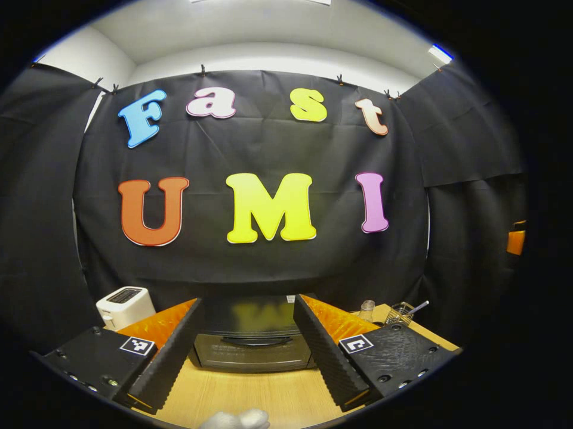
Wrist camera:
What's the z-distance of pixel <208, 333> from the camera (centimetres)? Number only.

27.0

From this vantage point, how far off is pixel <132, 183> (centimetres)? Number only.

55.2

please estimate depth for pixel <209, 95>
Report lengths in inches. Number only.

26.3

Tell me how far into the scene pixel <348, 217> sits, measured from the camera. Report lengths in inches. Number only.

29.3

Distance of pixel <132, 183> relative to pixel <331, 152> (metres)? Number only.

0.838

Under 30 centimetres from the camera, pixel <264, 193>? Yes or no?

No

